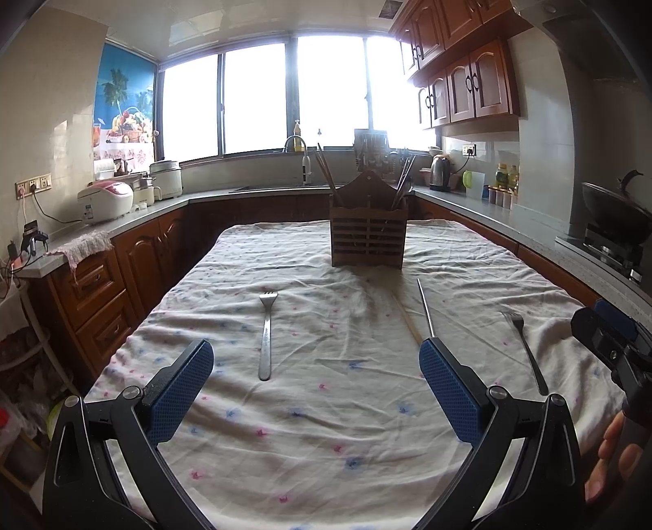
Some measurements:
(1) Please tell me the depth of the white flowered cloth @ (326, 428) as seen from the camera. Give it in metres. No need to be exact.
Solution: About 0.18 metres from the camera.
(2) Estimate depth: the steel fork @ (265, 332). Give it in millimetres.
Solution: It's about 303 millimetres away.
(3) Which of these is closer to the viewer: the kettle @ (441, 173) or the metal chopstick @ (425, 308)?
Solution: Should be the metal chopstick.
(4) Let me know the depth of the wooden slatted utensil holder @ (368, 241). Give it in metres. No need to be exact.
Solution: Approximately 0.47 metres.
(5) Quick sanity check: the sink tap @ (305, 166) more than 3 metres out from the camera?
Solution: nope
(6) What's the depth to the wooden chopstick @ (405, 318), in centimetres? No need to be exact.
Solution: It's about 32 centimetres away.
